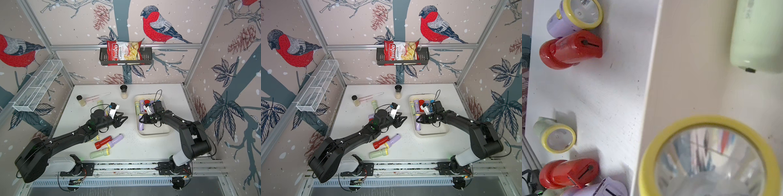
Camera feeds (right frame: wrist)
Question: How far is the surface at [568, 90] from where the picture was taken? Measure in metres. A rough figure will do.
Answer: 0.42 metres

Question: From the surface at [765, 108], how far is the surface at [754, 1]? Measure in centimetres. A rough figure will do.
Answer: 6 centimetres

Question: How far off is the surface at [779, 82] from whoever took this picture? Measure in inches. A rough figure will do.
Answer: 4 inches

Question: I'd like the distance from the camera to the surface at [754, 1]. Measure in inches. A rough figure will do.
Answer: 4 inches

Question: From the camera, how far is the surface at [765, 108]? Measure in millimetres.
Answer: 116 millimetres

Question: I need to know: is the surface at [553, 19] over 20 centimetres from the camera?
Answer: yes

